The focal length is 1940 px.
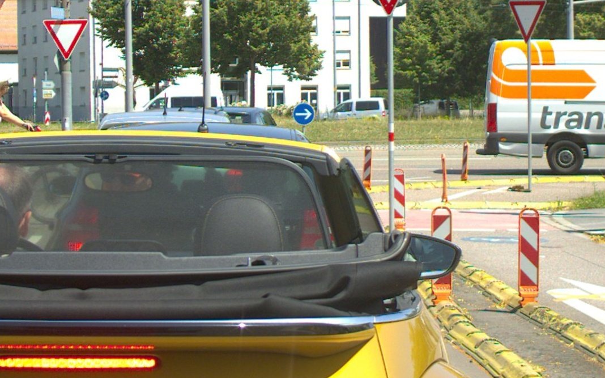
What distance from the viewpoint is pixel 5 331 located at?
363 centimetres

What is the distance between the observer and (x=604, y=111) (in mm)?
37986

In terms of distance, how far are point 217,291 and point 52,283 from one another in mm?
470

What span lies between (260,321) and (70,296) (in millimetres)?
425

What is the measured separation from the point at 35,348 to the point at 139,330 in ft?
0.64

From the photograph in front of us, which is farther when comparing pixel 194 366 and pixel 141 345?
pixel 141 345

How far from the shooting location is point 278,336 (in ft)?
11.9

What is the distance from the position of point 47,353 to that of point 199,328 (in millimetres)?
344

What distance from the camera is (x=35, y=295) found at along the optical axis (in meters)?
3.79

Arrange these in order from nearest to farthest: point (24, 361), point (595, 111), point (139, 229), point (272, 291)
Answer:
1. point (24, 361)
2. point (272, 291)
3. point (139, 229)
4. point (595, 111)

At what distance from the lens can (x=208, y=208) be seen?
4.64m

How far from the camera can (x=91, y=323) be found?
3.63m

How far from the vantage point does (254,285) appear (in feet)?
12.9

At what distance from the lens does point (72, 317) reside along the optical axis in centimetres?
366

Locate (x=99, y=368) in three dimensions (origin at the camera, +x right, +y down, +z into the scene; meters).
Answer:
(-0.35, 0.31, 3.36)

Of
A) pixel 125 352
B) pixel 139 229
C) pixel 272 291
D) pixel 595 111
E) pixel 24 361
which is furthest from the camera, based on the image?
pixel 595 111

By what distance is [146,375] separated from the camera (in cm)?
340

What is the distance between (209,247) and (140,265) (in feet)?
0.56

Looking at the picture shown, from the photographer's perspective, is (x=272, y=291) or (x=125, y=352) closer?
(x=125, y=352)

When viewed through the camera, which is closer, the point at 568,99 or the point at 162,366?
the point at 162,366

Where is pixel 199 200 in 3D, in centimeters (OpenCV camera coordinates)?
(-25, 3, 465)

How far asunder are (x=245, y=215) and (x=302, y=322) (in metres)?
1.01

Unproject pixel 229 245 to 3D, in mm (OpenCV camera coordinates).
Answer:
(-173, 132, 4631)
